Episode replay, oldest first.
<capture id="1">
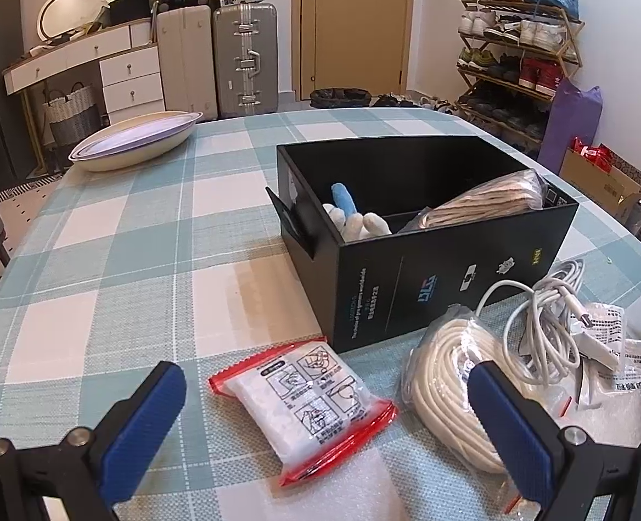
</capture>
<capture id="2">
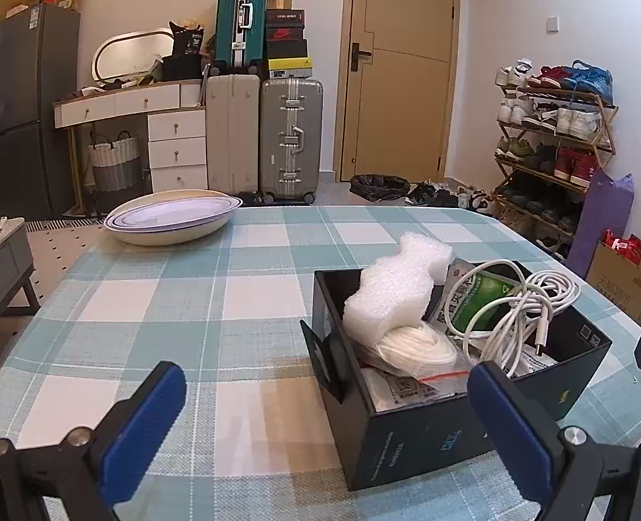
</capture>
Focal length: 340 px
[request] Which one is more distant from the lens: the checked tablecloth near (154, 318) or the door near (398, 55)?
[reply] door
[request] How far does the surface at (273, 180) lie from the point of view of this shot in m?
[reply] 1.899
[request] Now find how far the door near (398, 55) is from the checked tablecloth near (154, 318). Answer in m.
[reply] 2.502
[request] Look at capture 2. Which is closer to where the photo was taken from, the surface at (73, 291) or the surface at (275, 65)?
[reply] surface at (73, 291)
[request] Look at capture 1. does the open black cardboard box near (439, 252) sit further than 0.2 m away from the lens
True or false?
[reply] false
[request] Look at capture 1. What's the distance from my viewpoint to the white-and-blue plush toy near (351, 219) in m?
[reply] 0.218
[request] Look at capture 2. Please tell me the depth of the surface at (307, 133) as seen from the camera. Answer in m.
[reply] 1.799
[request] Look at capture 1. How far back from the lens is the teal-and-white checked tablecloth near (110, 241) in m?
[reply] 0.256
